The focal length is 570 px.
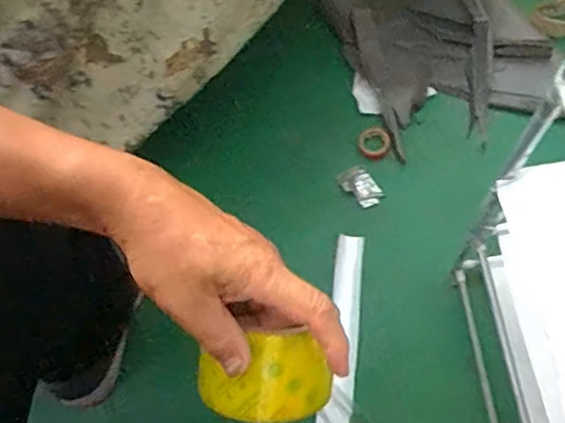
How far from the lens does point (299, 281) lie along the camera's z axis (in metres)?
0.35

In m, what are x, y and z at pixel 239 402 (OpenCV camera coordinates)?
(-0.025, 0.123, 0.383)

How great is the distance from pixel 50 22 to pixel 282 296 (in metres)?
0.43

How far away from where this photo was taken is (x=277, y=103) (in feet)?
2.86

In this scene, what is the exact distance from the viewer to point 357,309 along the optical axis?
0.84 meters

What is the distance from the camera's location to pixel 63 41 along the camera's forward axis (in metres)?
0.65

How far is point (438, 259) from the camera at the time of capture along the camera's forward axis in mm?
852

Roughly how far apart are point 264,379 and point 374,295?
49.6cm

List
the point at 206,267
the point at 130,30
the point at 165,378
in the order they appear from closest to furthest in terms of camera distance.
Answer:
the point at 206,267 → the point at 130,30 → the point at 165,378

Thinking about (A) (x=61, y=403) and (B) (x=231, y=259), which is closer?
(B) (x=231, y=259)

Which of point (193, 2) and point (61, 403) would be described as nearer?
point (193, 2)

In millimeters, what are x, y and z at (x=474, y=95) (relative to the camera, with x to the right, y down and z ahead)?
(321, -193, 910)

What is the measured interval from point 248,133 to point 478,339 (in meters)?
0.44

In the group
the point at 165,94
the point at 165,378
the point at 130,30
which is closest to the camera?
the point at 130,30

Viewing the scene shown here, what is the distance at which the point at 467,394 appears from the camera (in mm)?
771

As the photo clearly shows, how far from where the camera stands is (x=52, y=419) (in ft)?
2.70

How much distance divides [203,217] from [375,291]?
546mm

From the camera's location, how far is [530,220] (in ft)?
2.47

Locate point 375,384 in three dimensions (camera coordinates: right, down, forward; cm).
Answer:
(13.4, 24.4, 80.7)

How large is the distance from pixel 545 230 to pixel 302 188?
35.4 cm

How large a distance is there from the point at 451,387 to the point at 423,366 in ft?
0.15

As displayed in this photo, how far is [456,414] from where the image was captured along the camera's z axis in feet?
2.52
